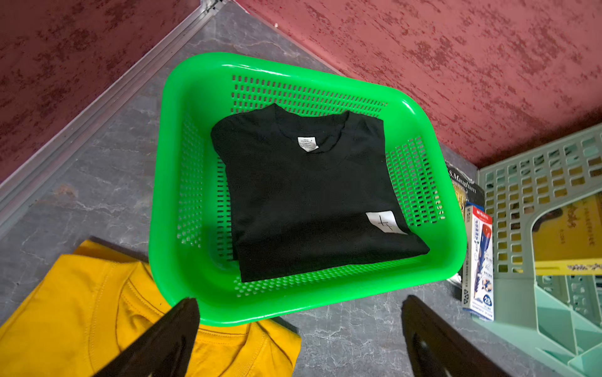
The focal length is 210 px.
Prompt: Teleop check — nudging the hand 400 millimeters forward, would it still be short of the black t-shirt at (318,216)?
Response: no

Prompt: Teleop check — nudging the hand 500 millimeters forward, would it still be short of the basket at (220,84)?
Response: no

Prompt: Teleop check — nudging the hand 30 millimeters forward, would it still be short of the yellow t-shirt at (97,301)?
Response: yes

